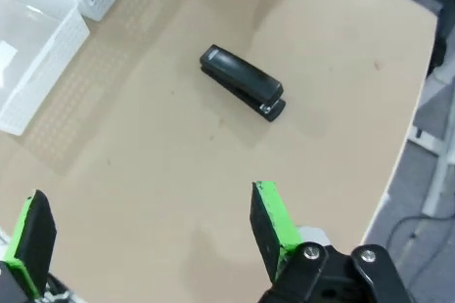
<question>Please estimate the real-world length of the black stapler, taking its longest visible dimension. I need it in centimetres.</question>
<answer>about 11.8 cm</answer>
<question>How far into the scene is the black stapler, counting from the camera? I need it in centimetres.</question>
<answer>about 40.4 cm</answer>
